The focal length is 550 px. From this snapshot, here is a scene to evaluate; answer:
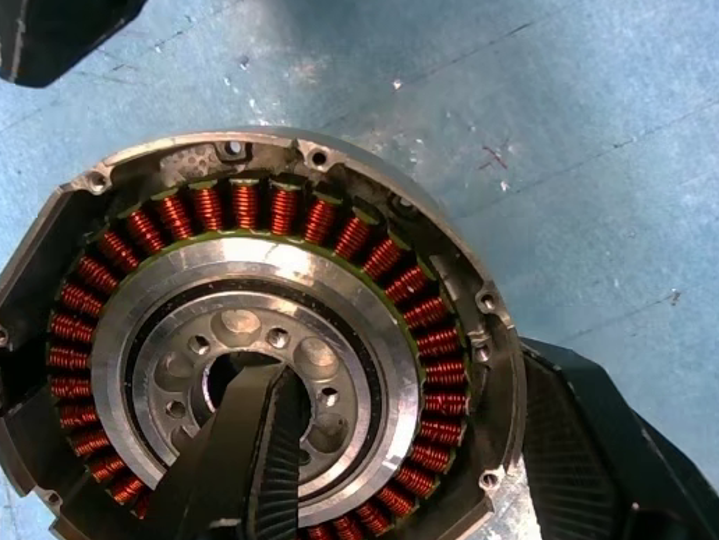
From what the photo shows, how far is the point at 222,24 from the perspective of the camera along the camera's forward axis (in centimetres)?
13.6

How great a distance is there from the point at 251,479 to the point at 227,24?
112 millimetres

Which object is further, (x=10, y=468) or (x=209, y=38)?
(x=209, y=38)

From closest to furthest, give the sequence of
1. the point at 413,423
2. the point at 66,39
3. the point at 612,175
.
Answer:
the point at 66,39 → the point at 413,423 → the point at 612,175

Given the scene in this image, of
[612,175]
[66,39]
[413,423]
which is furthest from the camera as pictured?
[612,175]

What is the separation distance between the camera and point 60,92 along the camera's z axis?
141mm

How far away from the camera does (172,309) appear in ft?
0.300

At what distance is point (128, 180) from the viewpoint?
9.1 cm

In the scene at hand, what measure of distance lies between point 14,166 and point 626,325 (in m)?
0.161

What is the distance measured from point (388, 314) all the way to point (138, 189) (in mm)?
47

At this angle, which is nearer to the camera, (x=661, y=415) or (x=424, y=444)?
(x=424, y=444)

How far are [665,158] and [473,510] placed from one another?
0.089 m

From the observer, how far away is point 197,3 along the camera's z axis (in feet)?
0.446

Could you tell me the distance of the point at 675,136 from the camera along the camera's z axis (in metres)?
0.125

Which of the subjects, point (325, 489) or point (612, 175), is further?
point (612, 175)

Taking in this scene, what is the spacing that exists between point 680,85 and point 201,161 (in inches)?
4.19

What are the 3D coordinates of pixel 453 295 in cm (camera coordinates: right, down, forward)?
(1.5, 0.4, 9.0)

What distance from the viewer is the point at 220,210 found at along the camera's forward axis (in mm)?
92

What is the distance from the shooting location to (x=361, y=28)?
0.132m

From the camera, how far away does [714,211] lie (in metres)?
0.126

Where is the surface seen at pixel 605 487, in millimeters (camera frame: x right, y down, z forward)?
(29, 25, 63)

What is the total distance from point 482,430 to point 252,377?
0.137 feet

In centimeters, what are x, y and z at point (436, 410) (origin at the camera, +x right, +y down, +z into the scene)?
(1.4, 2.5, 9.8)
